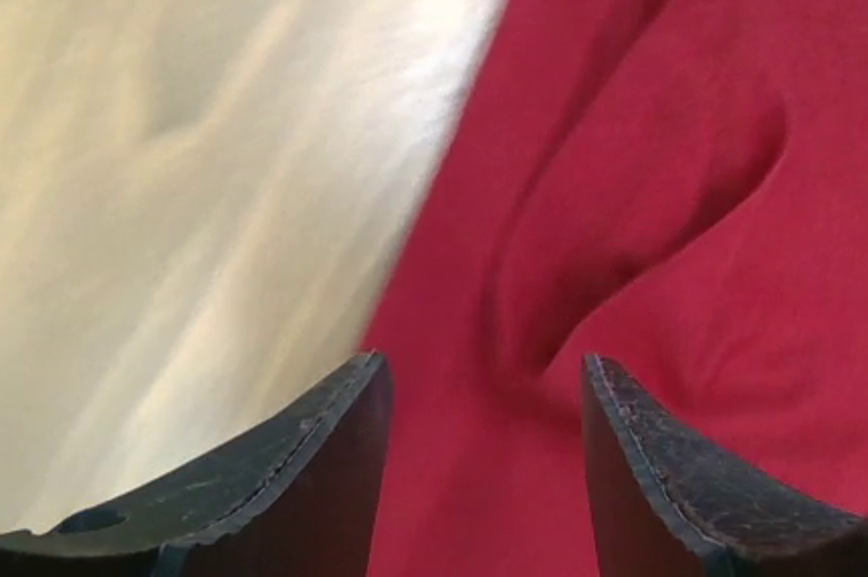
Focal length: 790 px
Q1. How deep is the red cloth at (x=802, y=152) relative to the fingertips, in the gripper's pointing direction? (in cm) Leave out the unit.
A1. 9.5

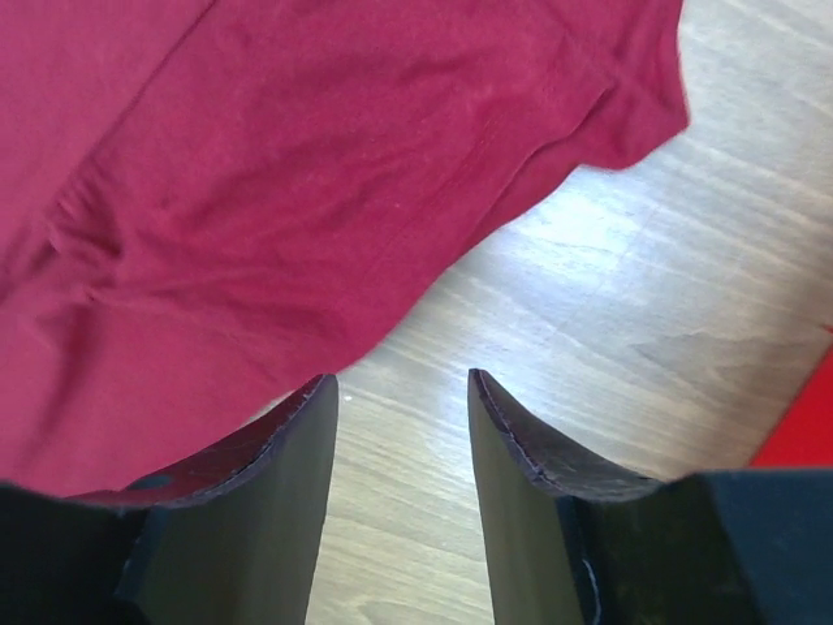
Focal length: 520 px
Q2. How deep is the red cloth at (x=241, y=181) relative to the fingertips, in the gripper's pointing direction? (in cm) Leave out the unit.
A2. 11.0

